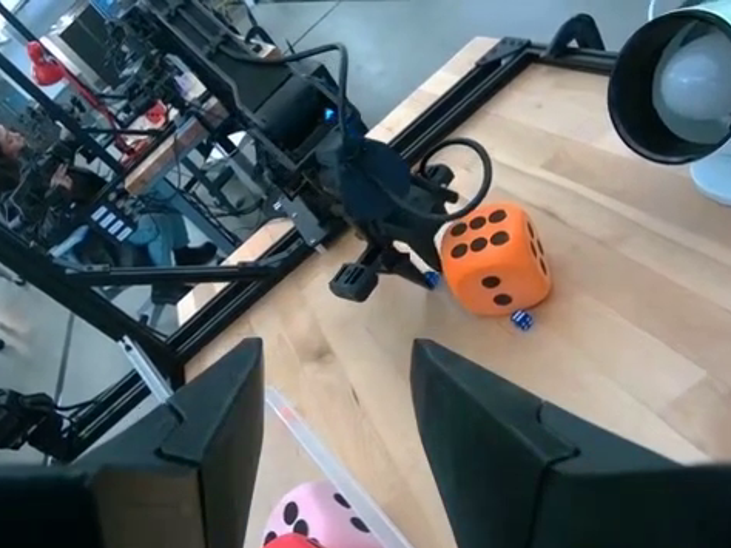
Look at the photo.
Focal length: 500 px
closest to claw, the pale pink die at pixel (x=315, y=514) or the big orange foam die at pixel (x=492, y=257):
The pale pink die.
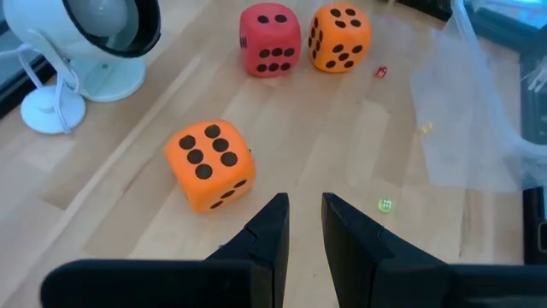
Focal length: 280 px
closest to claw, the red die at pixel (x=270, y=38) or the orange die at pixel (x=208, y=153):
The orange die.
